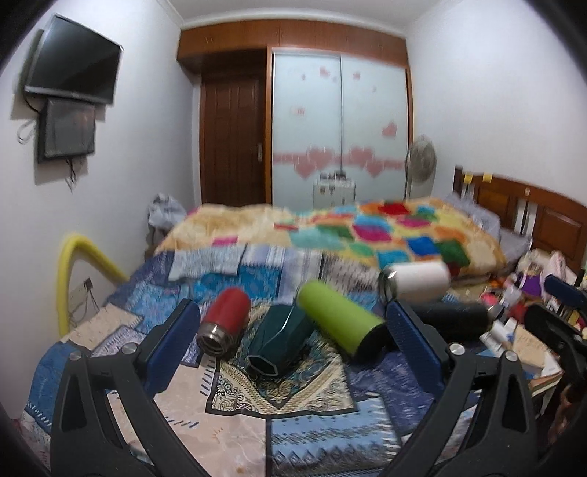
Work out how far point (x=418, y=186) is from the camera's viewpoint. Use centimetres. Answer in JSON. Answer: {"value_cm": 208.3}
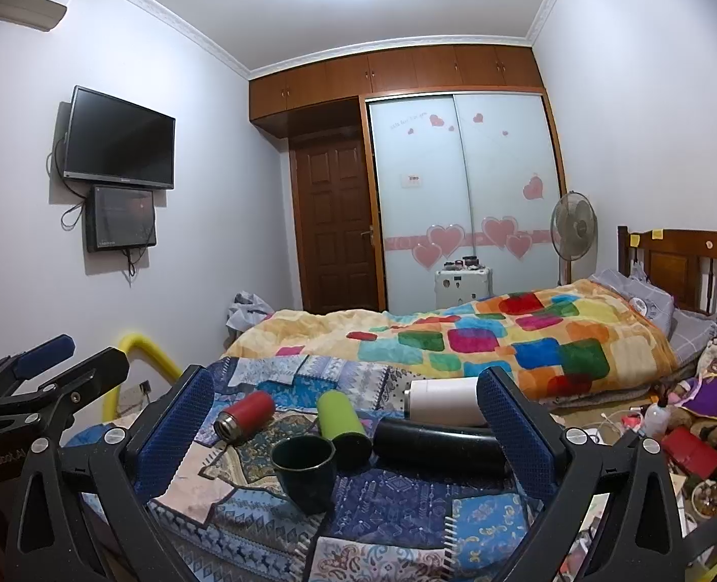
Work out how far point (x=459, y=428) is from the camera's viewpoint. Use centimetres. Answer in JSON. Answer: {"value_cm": 37.5}
